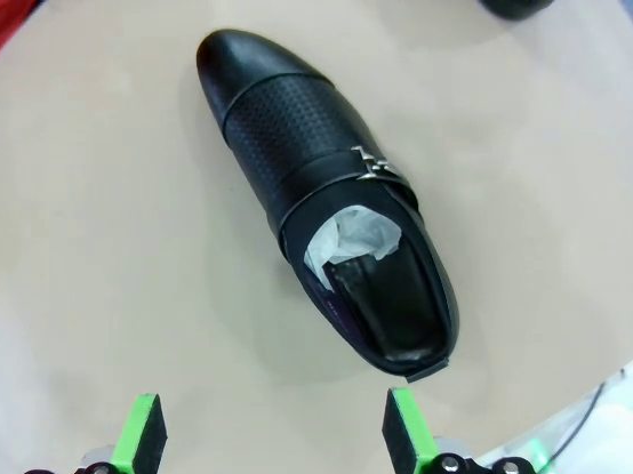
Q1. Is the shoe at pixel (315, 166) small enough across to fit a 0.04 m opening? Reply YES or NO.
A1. NO

